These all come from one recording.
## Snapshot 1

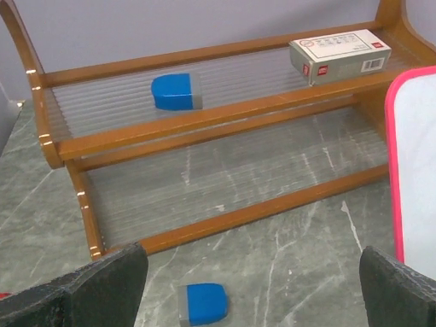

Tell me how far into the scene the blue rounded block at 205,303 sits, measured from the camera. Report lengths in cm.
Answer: 40.5
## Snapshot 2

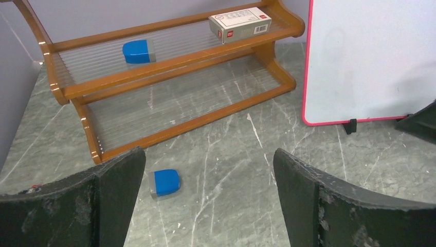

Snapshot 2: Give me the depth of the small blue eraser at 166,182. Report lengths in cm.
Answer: 39.7
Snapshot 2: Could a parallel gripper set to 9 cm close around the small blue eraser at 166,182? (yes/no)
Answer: yes
